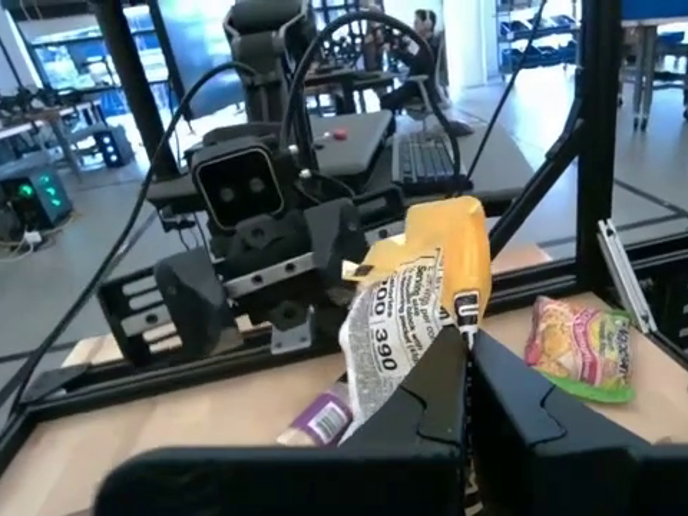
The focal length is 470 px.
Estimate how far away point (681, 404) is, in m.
0.449
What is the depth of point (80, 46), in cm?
453.5
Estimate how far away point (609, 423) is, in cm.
6.3
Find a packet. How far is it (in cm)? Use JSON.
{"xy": [576, 350], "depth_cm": 48.2}
